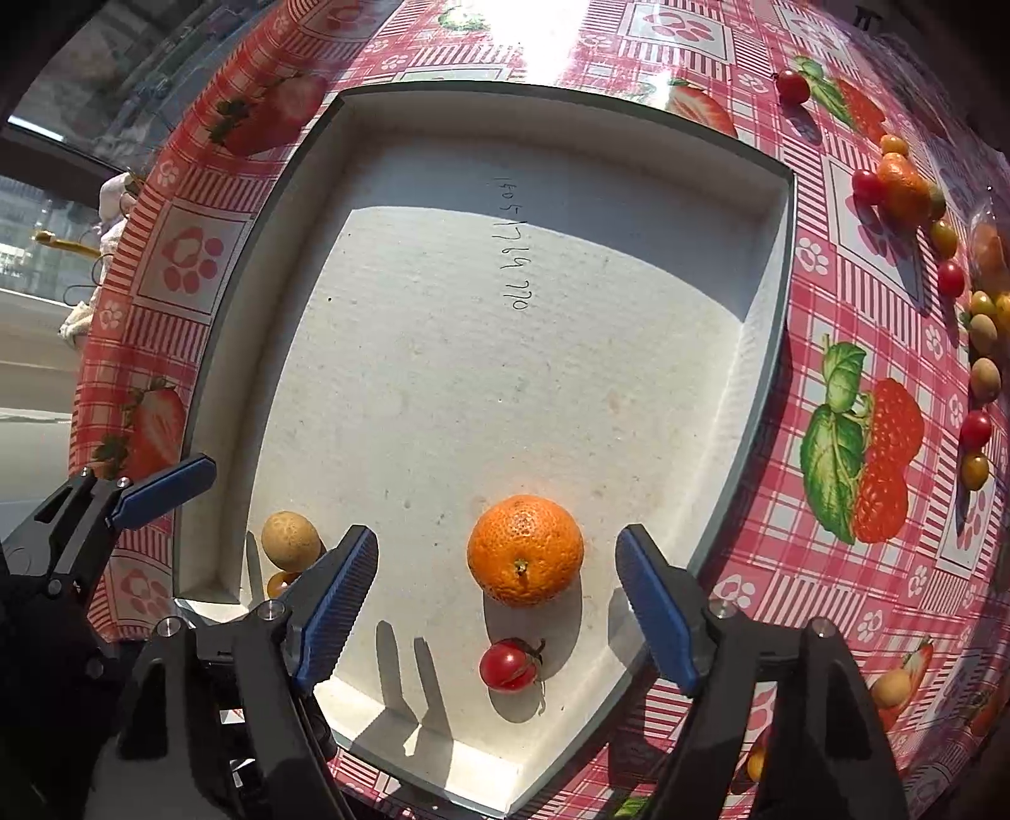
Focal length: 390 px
Would the NumPy slice img[:, img.shape[1] // 2:] include the part of the shallow white cardboard tray located at [767, 354]? yes
Laying a cloth over one half of the frame, left or right, which half leaves the part of the shallow white cardboard tray located at [767, 354] covered? right
